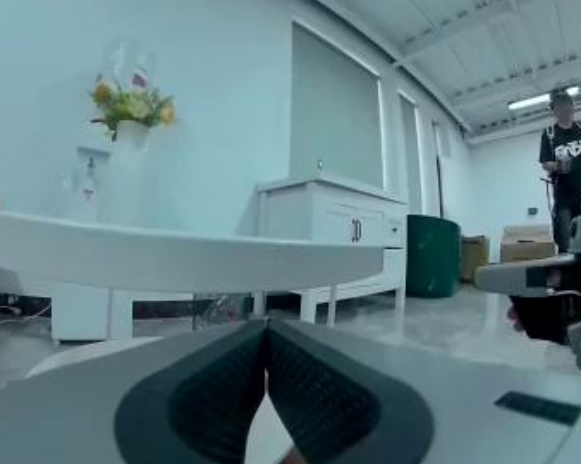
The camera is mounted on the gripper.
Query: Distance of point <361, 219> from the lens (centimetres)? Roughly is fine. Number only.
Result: 148
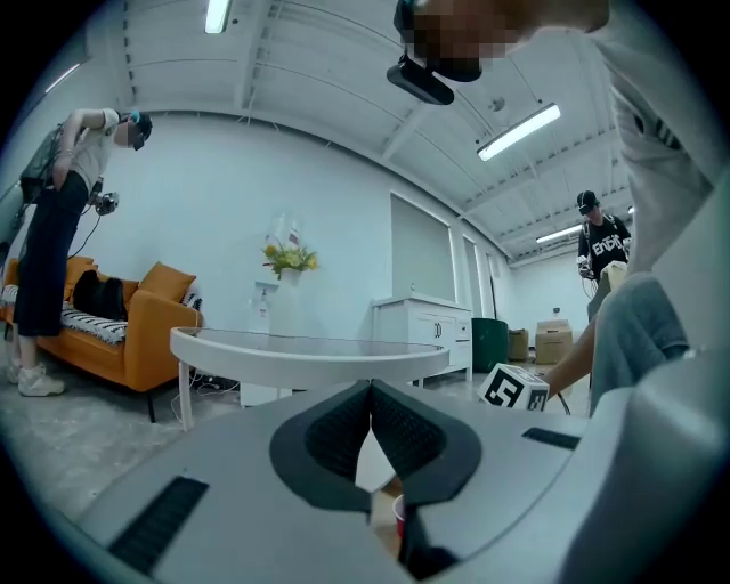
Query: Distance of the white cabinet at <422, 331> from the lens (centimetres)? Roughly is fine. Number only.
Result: 128
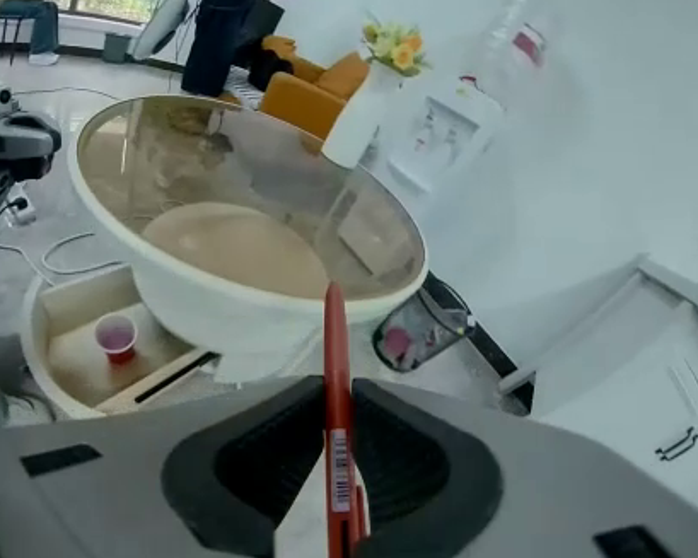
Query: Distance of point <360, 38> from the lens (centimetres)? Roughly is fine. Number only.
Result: 125
